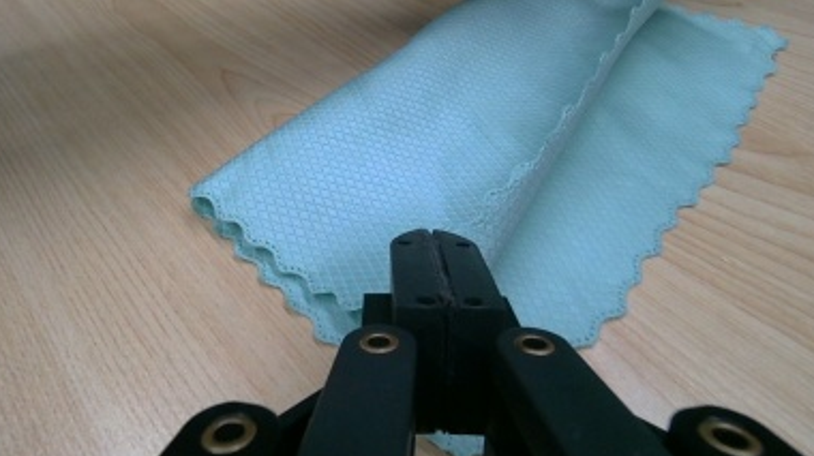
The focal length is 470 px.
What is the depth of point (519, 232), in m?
0.148
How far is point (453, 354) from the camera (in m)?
0.079
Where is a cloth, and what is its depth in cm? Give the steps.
Location: (532, 133)
Opposite edges: (226, 165), (712, 174)
Apparent span = √((712 − 226)² + (174 − 165)²) = 486 px
Real span ≈ 17.2 cm
Distance from the camera = focal length × real span / apparent span = 470 × 17.2 / 486 = 16.6 cm
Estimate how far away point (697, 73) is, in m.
0.201
